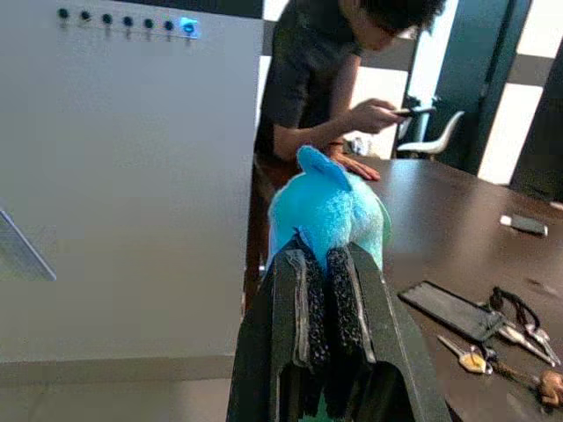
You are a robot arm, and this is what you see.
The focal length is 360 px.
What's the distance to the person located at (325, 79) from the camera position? Maybe 1011 millimetres.
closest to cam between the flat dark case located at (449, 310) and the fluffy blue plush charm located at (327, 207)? The fluffy blue plush charm, I think.
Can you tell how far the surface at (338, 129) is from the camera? Around 897 millimetres.
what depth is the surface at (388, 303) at 76 millimetres or so.
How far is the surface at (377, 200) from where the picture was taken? It's 114 millimetres away.
